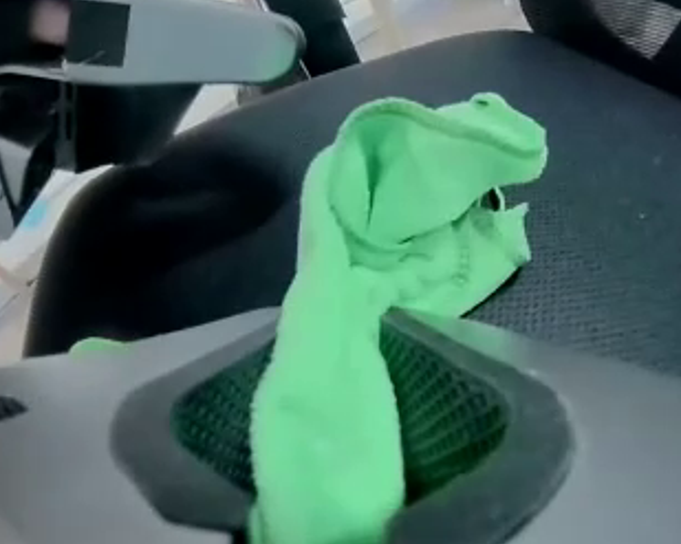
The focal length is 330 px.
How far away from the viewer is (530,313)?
11.8 cm

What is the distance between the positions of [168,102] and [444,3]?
1.74 m

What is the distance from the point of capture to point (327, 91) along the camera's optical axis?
0.19 meters

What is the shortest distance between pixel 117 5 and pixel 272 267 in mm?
113

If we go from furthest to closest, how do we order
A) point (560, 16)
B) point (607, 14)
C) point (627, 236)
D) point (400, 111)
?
1. point (560, 16)
2. point (607, 14)
3. point (627, 236)
4. point (400, 111)

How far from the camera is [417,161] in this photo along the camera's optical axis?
0.350 feet

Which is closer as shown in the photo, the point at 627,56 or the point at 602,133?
the point at 602,133

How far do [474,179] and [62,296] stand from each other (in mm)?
202

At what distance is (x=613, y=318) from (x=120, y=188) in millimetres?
247

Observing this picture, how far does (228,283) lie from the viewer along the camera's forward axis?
0.473 ft

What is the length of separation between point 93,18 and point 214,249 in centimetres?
10.8

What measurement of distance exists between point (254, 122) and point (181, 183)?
5.8cm

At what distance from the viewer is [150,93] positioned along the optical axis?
0.11 m

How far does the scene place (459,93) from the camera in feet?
0.60

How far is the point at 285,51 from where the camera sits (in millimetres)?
92

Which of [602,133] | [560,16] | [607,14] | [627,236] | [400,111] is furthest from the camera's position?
[560,16]

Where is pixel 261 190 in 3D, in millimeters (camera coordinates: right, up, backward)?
(-41, 40, -162)

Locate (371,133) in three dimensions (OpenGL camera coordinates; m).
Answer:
(0.010, 0.046, -0.103)

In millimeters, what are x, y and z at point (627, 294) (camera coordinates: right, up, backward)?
(111, -18, -112)

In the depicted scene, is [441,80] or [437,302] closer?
[437,302]

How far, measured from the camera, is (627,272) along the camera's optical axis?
4.53 inches

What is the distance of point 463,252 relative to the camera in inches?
4.73

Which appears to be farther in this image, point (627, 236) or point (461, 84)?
point (461, 84)
